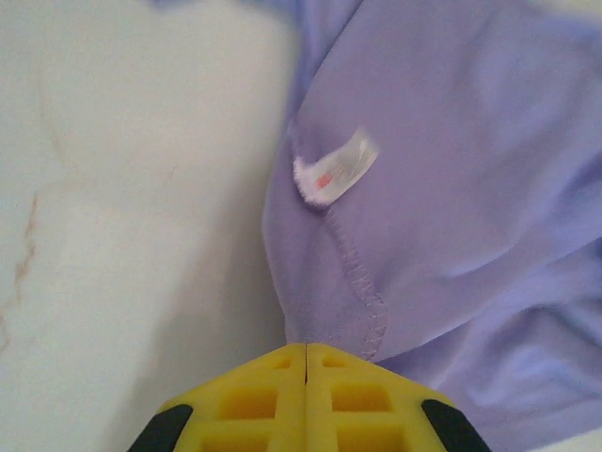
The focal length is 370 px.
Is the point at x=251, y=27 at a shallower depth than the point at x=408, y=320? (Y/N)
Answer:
N
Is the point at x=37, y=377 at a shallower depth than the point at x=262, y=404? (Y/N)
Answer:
N
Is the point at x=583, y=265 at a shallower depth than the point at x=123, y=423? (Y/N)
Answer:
N
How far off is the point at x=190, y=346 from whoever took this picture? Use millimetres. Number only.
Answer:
201
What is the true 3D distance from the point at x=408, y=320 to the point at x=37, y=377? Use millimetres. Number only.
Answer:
191
